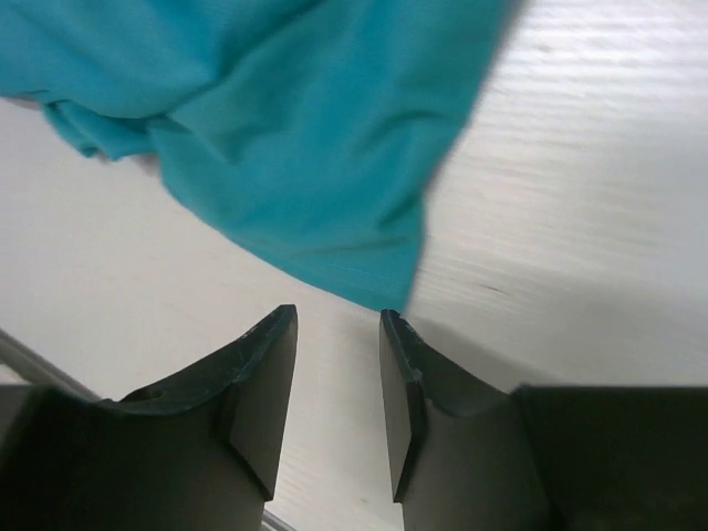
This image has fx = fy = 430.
distance camera the spot at (82, 378)
Give it in cm.
32.1 cm
Say the depth of the spot at (278, 21). Give it in cm.
15.6 cm
Answer this for the image: the spot at (84, 433) closer to the camera than the spot at (409, 329)?
Yes
